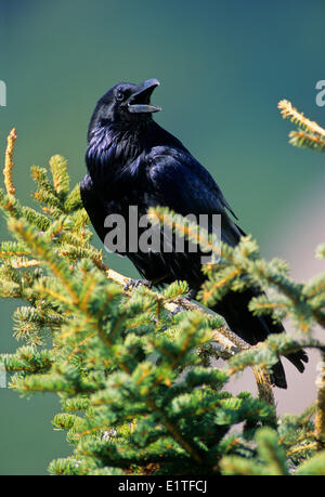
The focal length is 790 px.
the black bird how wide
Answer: around 0.192 m
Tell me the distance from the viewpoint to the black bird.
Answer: around 1.175 m
